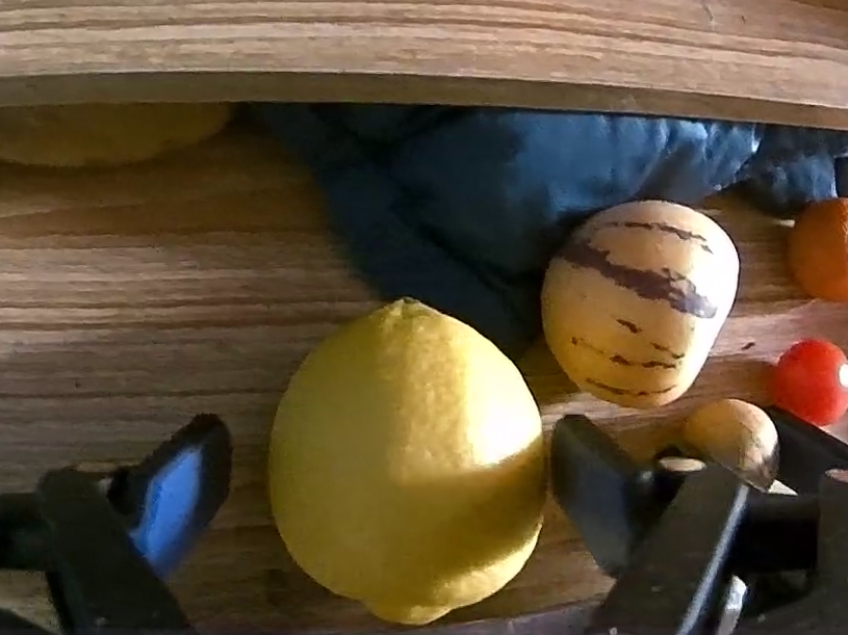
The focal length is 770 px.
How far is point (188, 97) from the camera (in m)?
0.135
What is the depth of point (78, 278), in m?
0.175
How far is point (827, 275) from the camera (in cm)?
20.5
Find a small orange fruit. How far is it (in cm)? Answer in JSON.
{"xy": [838, 247], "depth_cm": 20.1}
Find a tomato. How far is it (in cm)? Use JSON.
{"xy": [814, 378], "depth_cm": 19.0}
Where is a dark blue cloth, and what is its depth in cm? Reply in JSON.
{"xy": [450, 205], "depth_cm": 16.9}
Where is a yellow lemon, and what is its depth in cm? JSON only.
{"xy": [404, 444], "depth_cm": 12.2}
